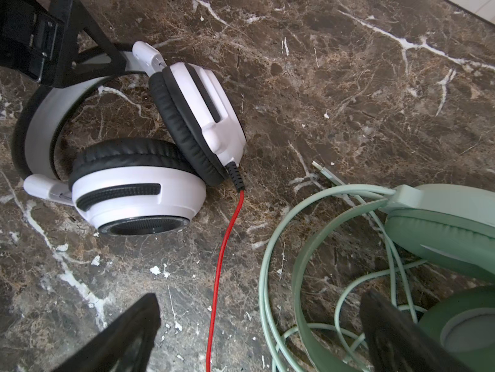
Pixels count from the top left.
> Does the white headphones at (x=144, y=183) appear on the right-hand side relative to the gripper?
No.
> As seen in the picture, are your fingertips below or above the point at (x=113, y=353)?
Above.
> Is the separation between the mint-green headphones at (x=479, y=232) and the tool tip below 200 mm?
Yes.
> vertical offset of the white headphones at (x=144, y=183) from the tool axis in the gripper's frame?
Up 0.022 m.
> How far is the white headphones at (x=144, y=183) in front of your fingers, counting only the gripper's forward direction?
0.068 m.
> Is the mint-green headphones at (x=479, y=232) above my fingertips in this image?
Yes.
